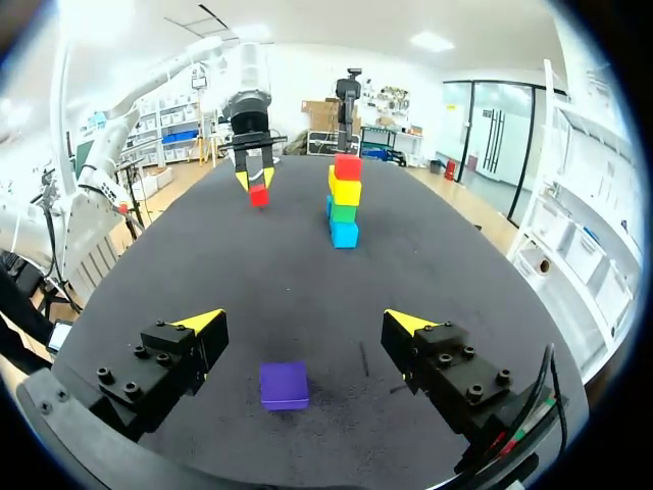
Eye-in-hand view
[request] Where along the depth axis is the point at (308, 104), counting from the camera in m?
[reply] around 3.43 m
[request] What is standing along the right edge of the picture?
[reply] It is a white shelving rack holding bins.
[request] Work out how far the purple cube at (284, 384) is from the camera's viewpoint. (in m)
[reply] around 0.11 m
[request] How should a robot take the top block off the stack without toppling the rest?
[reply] Grip its sides gently and lift straight up.
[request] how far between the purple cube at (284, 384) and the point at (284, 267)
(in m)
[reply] around 0.16 m
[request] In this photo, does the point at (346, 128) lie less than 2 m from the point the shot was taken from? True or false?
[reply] false
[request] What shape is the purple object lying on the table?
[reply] A cube.
